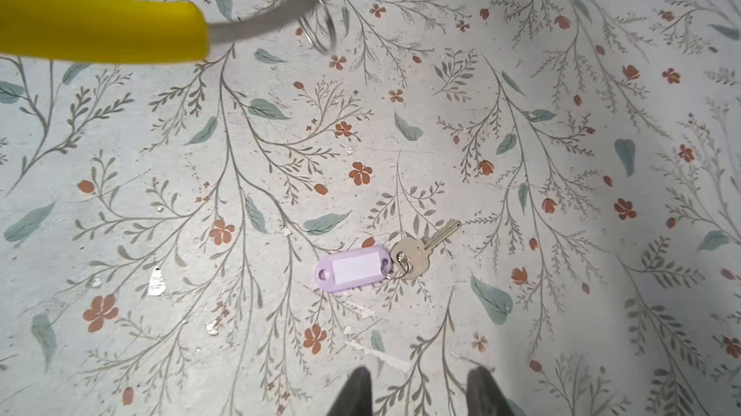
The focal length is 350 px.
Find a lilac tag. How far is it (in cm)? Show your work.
Location: (359, 267)
Edge pixels: (314, 277), (390, 260)
Size in the image = sqrt((390 - 314)^2 + (277 - 260)^2) = 78 px
Actual size: about 4.9 cm
Depth = focal length * actual size / size in the image = 350 * 4.9 / 78 = 22.0 cm
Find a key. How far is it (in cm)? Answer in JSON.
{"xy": [414, 250], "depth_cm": 23.2}
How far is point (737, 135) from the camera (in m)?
0.30
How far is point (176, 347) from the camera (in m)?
0.20
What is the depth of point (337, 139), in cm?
25.5
